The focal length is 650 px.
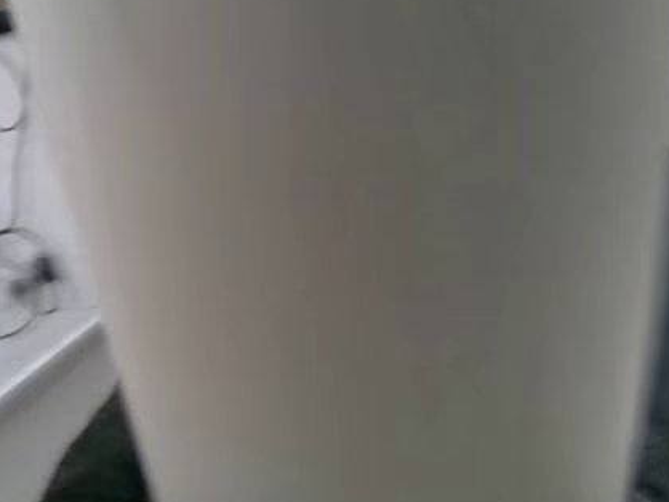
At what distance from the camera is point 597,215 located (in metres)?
0.053

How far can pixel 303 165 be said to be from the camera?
50mm

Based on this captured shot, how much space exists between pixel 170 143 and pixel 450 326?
0.090ft

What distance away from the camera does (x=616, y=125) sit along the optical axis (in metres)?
0.051

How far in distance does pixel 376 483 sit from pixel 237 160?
33mm

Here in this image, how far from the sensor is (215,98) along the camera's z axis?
48mm

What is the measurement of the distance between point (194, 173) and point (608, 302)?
3.6 cm

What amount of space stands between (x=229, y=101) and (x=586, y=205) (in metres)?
0.029

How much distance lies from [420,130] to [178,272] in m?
0.023

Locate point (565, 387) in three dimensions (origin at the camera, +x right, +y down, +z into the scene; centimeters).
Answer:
(2.0, 1.2, 5.8)

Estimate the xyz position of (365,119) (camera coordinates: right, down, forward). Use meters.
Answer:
(0.002, -0.010, 0.048)

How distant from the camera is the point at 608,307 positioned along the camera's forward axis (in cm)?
5.6

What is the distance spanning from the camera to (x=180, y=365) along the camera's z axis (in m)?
0.058

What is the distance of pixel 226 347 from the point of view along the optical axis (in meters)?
0.056

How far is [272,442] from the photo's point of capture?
60 mm

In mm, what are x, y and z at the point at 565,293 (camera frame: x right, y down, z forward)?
(19, 3, 55)

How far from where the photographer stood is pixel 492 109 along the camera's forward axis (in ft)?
0.159
